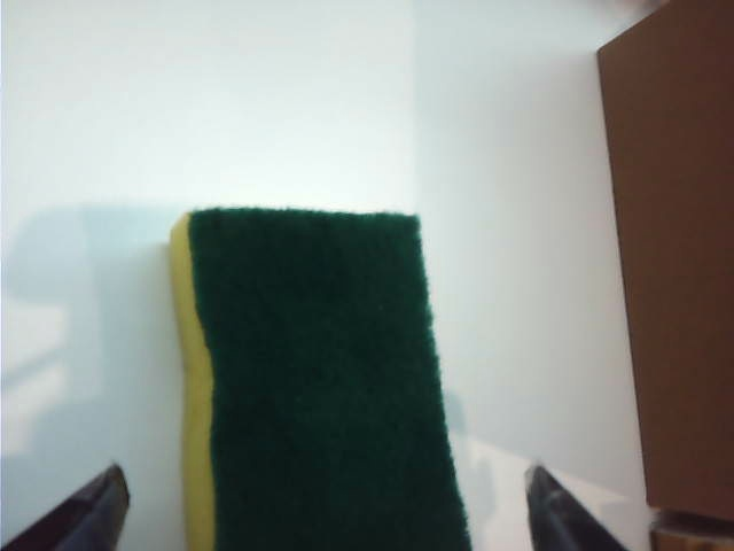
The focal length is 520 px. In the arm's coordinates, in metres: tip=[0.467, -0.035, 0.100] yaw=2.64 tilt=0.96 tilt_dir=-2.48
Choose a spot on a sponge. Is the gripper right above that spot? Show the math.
Sponge: at (317, 442)
Spot straight below the gripper: (269, 480)
Gap right in the picture ≈ 0.011 m
Gap up in the picture ≈ 0.008 m
Picture right, in the arm's axes = (cos(yaw), sin(yaw)) = (cos(2.64), sin(2.64)) = (-0.877, 0.481)
Picture up, in the arm's axes = (-sin(yaw), cos(yaw)) = (-0.481, -0.877)
Move = gap right × picture right + gap up × picture up = 0.011 × (-0.877, 0.481) + 0.008 × (-0.481, -0.877) = (-0.013, -0.002) m
Target = tip + move = (0.467, -0.035) + (-0.013, -0.002) = (0.454, -0.037) m
Distance to move = √((-0.013)² + (-0.002)²) = 0.013 m
Lined up (within 0.02 m)? 0.013 < 0.02, so yes
